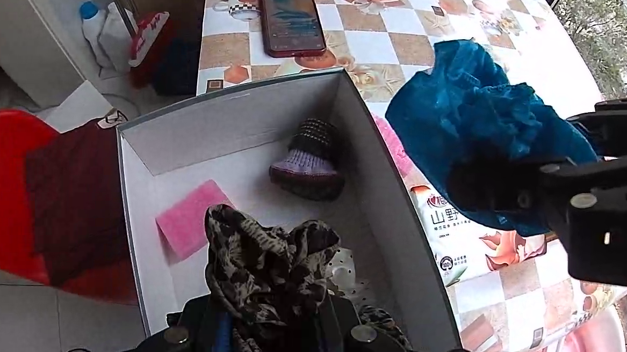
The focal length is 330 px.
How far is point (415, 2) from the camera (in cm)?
43.7
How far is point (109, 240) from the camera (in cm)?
55.6
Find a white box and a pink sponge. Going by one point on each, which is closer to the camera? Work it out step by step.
White box: pixel (405, 220), depth ≈ 23.0 cm
Pink sponge: pixel (190, 218), depth ≈ 29.5 cm
Comparison: 23.0 < 29.5
Closer to the camera: white box
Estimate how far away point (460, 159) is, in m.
0.098
